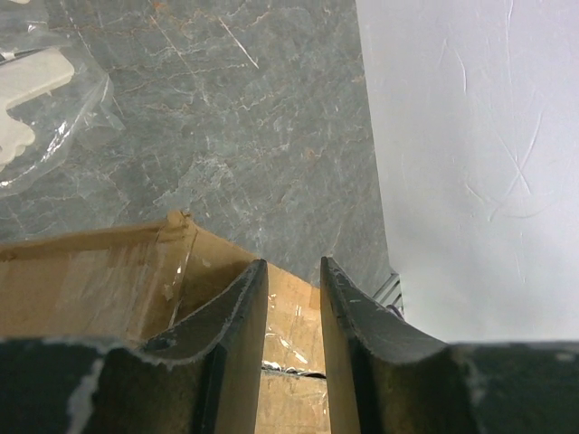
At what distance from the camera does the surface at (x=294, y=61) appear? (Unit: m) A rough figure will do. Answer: The surface at (x=294, y=61) has a depth from the camera of 0.51 metres.
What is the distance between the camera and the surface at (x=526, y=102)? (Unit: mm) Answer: In camera coordinates, the surface at (x=526, y=102) has a depth of 622 millimetres.
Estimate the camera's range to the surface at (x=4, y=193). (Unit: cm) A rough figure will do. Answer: The surface at (x=4, y=193) is at a depth of 22 centimetres.
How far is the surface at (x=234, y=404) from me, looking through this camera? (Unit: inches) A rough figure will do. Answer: Along the camera's viewing axis, the surface at (x=234, y=404) is 3 inches out.
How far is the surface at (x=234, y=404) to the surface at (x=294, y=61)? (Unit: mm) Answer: The estimated distance from the surface at (x=294, y=61) to the surface at (x=234, y=404) is 491 millimetres.
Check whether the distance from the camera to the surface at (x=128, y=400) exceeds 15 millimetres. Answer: Yep.
